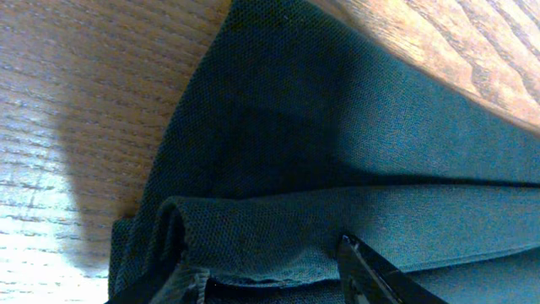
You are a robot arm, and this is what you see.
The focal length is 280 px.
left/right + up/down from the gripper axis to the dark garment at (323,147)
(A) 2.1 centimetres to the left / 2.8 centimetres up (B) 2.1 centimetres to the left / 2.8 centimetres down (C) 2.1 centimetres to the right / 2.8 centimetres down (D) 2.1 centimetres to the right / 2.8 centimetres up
(D)
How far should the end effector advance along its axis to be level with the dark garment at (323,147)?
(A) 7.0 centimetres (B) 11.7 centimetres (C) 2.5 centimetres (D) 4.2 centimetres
(C)
